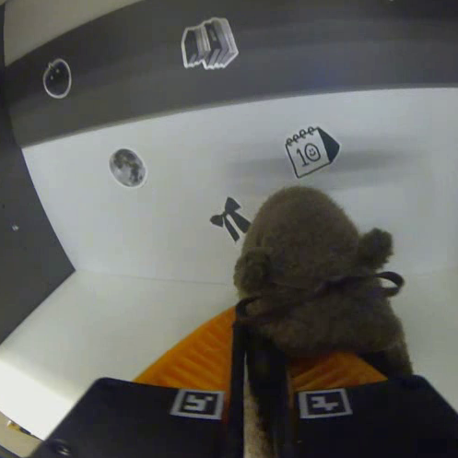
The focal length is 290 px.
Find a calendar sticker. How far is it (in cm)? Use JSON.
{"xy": [311, 150], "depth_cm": 22.4}
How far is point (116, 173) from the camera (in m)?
0.263
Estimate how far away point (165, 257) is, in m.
0.296
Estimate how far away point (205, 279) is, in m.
0.298
